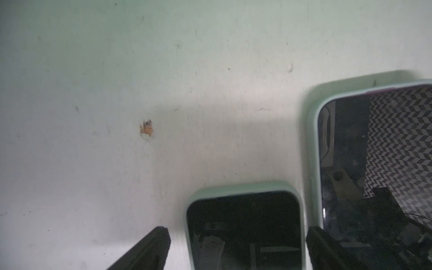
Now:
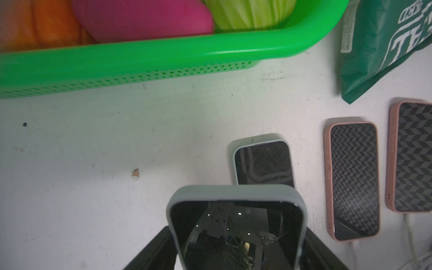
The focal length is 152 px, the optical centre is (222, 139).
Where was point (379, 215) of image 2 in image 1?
out of view
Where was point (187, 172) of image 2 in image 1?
[238, 140]
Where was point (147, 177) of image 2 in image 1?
[166, 138]
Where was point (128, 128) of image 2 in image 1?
[136, 43]
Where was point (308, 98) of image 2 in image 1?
out of view
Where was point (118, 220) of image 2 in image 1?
[120, 203]
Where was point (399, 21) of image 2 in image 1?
out of view
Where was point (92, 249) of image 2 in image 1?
[84, 237]
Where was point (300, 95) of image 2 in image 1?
out of view
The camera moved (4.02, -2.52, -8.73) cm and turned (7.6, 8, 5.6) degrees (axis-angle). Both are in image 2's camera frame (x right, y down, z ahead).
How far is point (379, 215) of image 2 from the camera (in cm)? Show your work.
Match in image 1: out of view, so can't triangulate
Depth by eye ≈ 21.1 cm
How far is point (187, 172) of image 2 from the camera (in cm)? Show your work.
Match in image 1: (238, 140)
Lens distortion: small
Corrected for the turn = (238, 140) rotated by (-7.6, -8, -5.6) degrees = (218, 160)
Parallax in x = 218 - 187 = 31 px
Pixels from centre = 218 - 222 = -4 px
Depth = (focal length × move right - pixels from centre × move ahead) / parallax = (152 × 4.02 - (-4) × (-8.73)) / 31 = (611.04 - 34.92) / 31 = 576.12 / 31 = 18.6 cm
